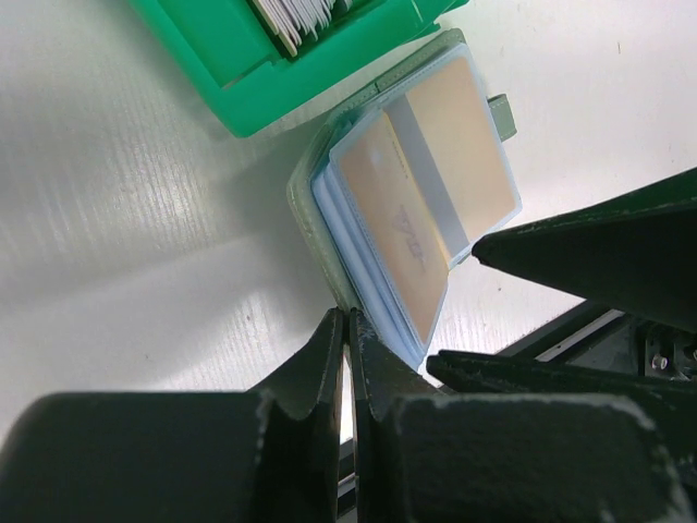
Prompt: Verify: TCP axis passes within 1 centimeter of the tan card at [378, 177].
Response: No

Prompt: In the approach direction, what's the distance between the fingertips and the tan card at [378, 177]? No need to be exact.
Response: 5 centimeters

